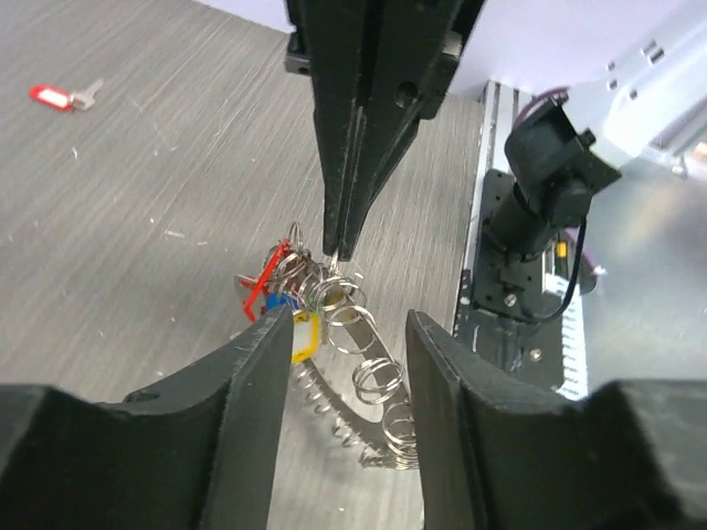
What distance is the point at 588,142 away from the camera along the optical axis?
327mm

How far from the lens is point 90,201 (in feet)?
1.28

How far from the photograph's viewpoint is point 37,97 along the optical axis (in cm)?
44.2

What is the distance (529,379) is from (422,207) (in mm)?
206

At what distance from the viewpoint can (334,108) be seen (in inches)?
6.31

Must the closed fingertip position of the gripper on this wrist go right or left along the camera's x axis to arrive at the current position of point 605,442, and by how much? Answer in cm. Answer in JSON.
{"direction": "right", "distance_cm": 2.3}

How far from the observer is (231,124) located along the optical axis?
0.48 metres

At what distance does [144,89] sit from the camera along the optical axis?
0.49 meters

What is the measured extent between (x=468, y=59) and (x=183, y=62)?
400mm

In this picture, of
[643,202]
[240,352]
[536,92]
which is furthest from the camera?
[536,92]

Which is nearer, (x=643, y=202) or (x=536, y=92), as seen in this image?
(x=643, y=202)

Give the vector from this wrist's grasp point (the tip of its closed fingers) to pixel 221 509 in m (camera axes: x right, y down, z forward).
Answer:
(-0.020, 0.024, -0.077)

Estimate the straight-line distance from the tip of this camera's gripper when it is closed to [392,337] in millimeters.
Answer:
235

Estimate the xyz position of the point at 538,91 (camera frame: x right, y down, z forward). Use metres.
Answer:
(0.282, -0.268, 0.655)

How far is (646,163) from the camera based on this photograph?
618 mm

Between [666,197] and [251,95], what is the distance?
1.848ft

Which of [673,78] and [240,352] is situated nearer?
[240,352]

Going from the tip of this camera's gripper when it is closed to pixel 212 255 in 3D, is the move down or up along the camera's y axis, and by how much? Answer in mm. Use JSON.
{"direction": "up", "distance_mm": 27}

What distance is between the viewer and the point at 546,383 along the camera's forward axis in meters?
0.38

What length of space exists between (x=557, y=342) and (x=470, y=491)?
0.39 meters

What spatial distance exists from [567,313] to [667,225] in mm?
240

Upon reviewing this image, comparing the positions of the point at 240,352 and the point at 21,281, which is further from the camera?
the point at 21,281

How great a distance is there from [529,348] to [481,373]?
342 mm

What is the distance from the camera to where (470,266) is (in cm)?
44.0

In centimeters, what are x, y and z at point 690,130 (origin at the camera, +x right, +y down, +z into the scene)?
(47.5, -19.2, 60.3)

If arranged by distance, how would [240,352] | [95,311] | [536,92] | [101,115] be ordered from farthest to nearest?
[536,92] > [101,115] > [95,311] > [240,352]

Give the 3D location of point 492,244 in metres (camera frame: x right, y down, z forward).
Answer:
(0.143, -0.023, 0.449)
